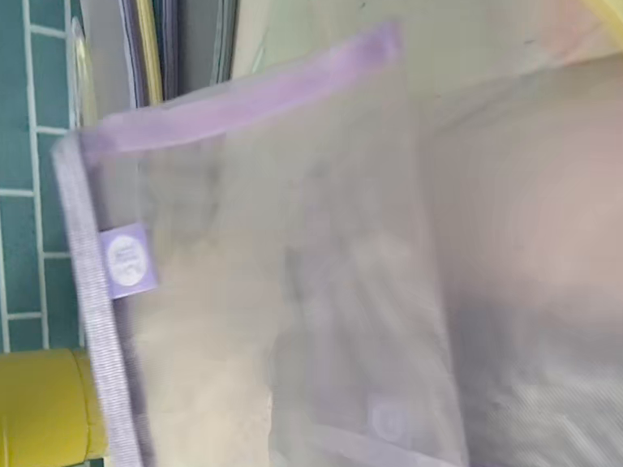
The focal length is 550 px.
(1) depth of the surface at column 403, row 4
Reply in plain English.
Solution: From the viewpoint of this photo, the surface at column 403, row 4 is 239 mm away.
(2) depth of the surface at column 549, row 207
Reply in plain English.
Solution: From the viewpoint of this photo, the surface at column 549, row 207 is 186 mm away.
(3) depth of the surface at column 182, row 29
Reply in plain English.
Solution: From the viewpoint of this photo, the surface at column 182, row 29 is 382 mm away.
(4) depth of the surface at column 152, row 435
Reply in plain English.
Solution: From the viewpoint of this photo, the surface at column 152, row 435 is 150 mm away.
